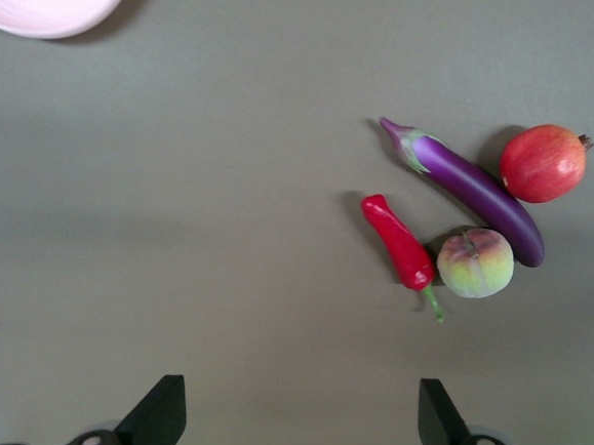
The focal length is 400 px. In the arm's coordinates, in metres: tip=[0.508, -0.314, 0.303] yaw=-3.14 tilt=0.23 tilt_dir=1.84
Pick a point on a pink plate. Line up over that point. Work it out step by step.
Pink plate: at (44, 19)
Going straight down, the gripper lands at: (300, 222)
Error right in the picture ≈ -0.224 m
Error up in the picture ≈ 0.203 m
Picture right, in the arm's axes = (cos(yaw), sin(yaw)) = (cos(-3.14), sin(-3.14)) = (-1.000, -0.002)
Picture up, in the arm's axes = (-sin(yaw), cos(yaw)) = (0.002, -1.000)
Move = error right × picture right + error up × picture up = -0.224 × (-1.000, -0.002) + 0.203 × (0.002, -1.000) = (0.224, -0.203) m
Target = tip + move = (0.508, -0.314) + (0.224, -0.203) = (0.732, -0.517) m
Distance to move = √(0.224² + (-0.203)²) = 0.302 m
Lined up before the move (within 0.02 m)? 0.302 ≥ 0.02, so no
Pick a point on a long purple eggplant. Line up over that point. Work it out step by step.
Long purple eggplant: at (421, 149)
Going straight down, the gripper lands at: (300, 222)
Error right in the picture ≈ 0.124 m
Error up in the picture ≈ 0.082 m
Picture right, in the arm's axes = (cos(yaw), sin(yaw)) = (cos(-3.14), sin(-3.14)) = (-1.000, -0.002)
Picture up, in the arm's axes = (-sin(yaw), cos(yaw)) = (0.002, -1.000)
Move = error right × picture right + error up × picture up = 0.124 × (-1.000, -0.002) + 0.082 × (0.002, -1.000) = (-0.124, -0.082) m
Target = tip + move = (0.508, -0.314) + (-0.124, -0.082) = (0.384, -0.396) m
Distance to move = √((-0.124)² + (-0.082)²) = 0.149 m
Lined up before the move (within 0.02 m)? 0.149 ≥ 0.02, so no
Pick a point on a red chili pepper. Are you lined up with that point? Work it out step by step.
Red chili pepper: at (411, 260)
Going straight down, the gripper lands at: (300, 222)
Error right in the picture ≈ 0.120 m
Error up in the picture ≈ -0.038 m
Picture right, in the arm's axes = (cos(yaw), sin(yaw)) = (cos(-3.14), sin(-3.14)) = (-1.000, -0.002)
Picture up, in the arm's axes = (-sin(yaw), cos(yaw)) = (0.002, -1.000)
Move = error right × picture right + error up × picture up = 0.120 × (-1.000, -0.002) + (-0.038) × (0.002, -1.000) = (-0.120, 0.038) m
Target = tip + move = (0.508, -0.314) + (-0.120, 0.038) = (0.388, -0.276) m
Distance to move = √((-0.120)² + 0.038²) = 0.126 m
Lined up (within 0.02 m)? 0.126 ≥ 0.02, so no
